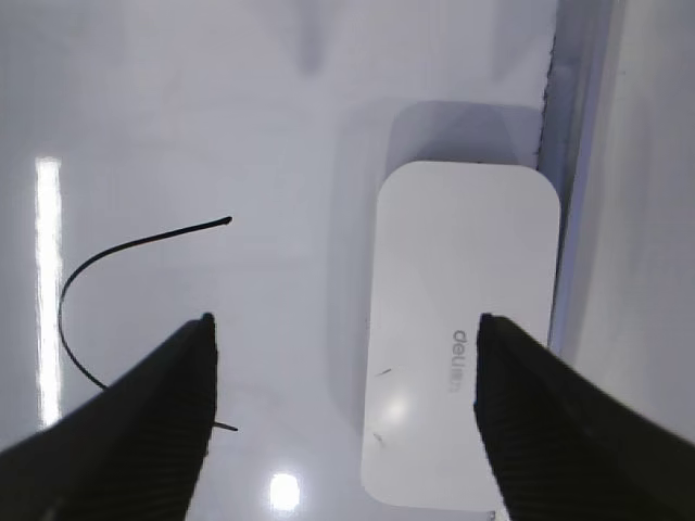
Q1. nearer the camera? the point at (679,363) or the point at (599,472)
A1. the point at (599,472)

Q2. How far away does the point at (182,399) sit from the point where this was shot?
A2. about 95 mm

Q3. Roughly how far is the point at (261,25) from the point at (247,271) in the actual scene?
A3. about 92 mm

